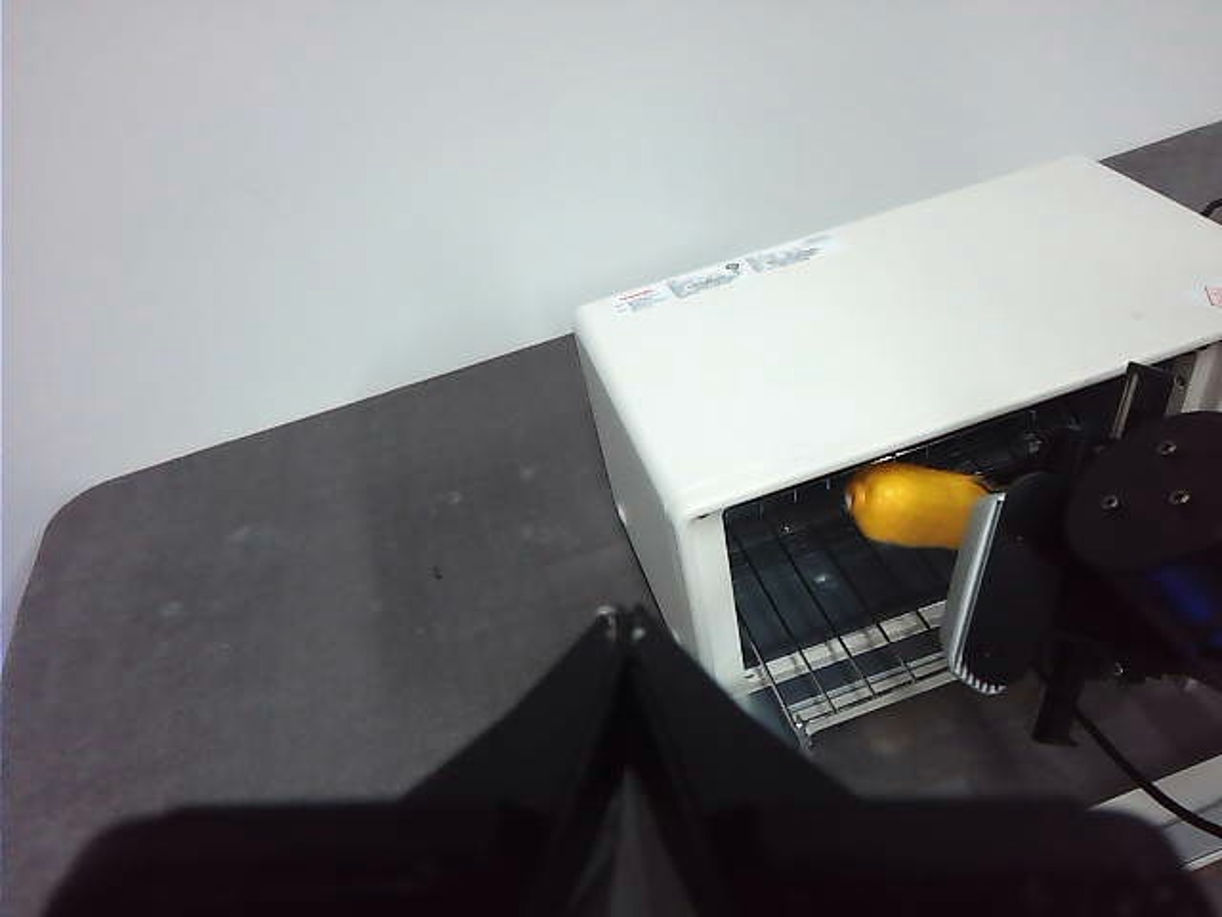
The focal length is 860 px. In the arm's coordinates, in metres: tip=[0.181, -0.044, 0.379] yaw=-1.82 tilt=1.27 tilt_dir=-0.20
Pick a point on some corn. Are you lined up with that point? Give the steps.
Corn: pixel (915, 505)
Going straight down, the gripper lands: below the picture
Gap right in the picture ≈ 0.102 m
Gap up in the picture ≈ 0.213 m
Picture right, in the arm's axes = (cos(yaw), sin(yaw)) = (cos(-1.82), sin(-1.82)) = (-0.247, -0.969)
Picture up, in the arm's axes = (-sin(yaw), cos(yaw)) = (0.969, -0.247)
Move = gap right × picture right + gap up × picture up = 0.102 × (-0.247, -0.969) + 0.213 × (0.969, -0.247) = (0.181, -0.151) m
Target = tip + move = (0.181, -0.044) + (0.181, -0.151) = (0.362, -0.195) m
Length of the move = √(0.181² + (-0.151)²) = 0.236 m
Lined up (within 0.02 m)? 0.236 ≥ 0.02, so no
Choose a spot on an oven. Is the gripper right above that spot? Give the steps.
Oven: pixel (860, 344)
Going straight down, the gripper lands: below the picture
Gap right in the picture ≈ 0.099 m
Gap up in the picture ≈ 0.315 m
Picture right, in the arm's axes = (cos(yaw), sin(yaw)) = (cos(-1.82), sin(-1.82)) = (-0.247, -0.969)
Picture up, in the arm's axes = (-sin(yaw), cos(yaw)) = (0.969, -0.247)
Move = gap right × picture right + gap up × picture up = 0.099 × (-0.247, -0.969) + 0.315 × (0.969, -0.247) = (0.281, -0.174) m
Target = tip + move = (0.181, -0.044) + (0.281, -0.174) = (0.462, -0.218) m
Length of the move = √(0.281² + (-0.174)²) = 0.331 m
Lined up (within 0.02 m)? 0.331 ≥ 0.02, so no
